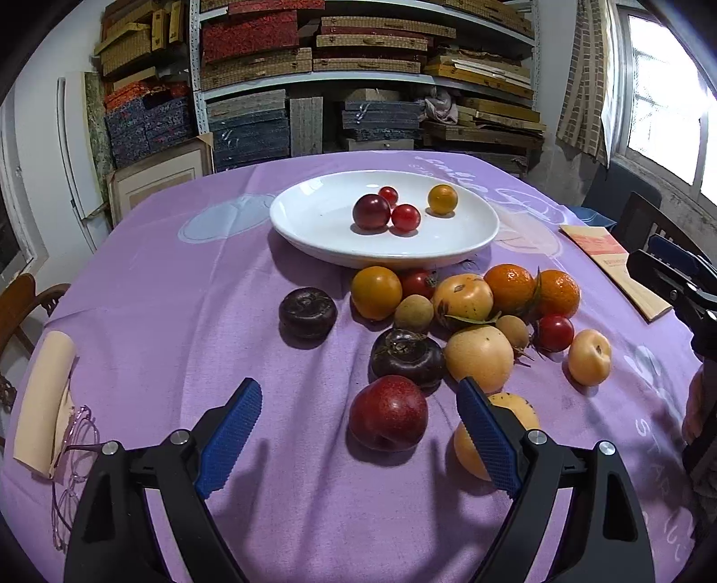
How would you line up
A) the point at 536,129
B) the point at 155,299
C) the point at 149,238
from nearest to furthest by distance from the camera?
the point at 155,299 → the point at 149,238 → the point at 536,129

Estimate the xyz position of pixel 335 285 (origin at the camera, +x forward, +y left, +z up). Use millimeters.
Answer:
(238, 21, 17)

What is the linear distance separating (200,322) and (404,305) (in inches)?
6.67

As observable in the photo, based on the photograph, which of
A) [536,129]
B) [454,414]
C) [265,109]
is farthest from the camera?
[536,129]

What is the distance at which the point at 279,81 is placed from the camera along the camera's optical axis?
3.015ft

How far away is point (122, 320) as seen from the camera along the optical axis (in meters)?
0.209

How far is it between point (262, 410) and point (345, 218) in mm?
239

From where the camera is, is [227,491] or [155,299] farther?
[155,299]

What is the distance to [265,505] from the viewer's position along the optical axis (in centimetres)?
11.1

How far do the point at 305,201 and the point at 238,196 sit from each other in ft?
0.611

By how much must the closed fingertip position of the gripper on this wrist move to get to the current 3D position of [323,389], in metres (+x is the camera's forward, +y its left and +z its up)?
(0.034, 0.022, -0.017)

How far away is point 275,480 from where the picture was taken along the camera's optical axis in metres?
0.122

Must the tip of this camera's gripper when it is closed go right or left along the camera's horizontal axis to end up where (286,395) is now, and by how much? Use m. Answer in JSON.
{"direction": "left", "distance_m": 0.046}

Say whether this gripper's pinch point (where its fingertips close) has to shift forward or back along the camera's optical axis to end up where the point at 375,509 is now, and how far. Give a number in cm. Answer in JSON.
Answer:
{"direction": "back", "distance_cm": 1.9}

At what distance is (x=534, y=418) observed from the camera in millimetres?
109

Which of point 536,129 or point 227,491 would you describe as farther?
point 536,129

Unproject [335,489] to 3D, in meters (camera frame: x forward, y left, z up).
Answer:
(0.121, 0.013, -0.095)

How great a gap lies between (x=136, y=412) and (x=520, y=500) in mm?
226

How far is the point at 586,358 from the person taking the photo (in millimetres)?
146

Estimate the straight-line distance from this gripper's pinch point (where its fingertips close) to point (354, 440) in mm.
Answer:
42

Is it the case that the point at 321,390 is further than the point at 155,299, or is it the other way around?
the point at 155,299

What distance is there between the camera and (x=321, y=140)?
1.208 m

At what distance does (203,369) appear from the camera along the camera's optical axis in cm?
17.3

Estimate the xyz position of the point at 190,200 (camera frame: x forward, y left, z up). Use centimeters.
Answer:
(45.1, 34.2, 21.2)

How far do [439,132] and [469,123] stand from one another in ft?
0.638

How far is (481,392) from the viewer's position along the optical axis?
0.094m

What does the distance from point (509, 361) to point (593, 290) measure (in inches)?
8.31
